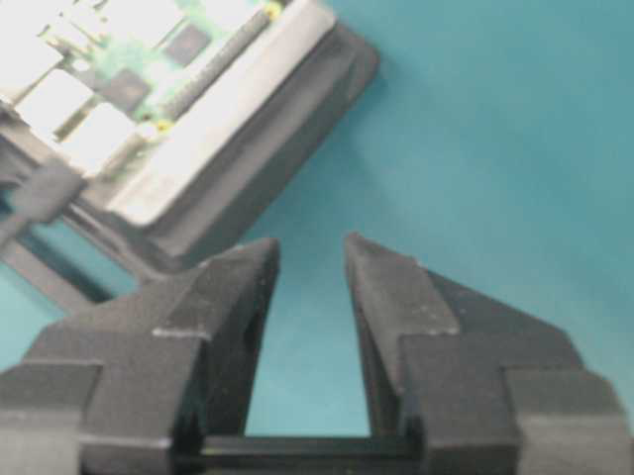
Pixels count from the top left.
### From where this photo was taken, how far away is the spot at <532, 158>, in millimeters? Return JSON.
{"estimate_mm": 282}

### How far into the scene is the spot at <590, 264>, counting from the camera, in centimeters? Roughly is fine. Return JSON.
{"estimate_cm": 27}

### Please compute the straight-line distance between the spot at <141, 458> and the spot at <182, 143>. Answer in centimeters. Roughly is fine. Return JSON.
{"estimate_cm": 15}

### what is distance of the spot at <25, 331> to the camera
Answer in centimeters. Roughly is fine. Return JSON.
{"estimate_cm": 24}

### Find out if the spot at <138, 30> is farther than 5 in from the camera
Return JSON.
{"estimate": true}

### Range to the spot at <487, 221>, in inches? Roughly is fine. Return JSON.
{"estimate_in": 11}

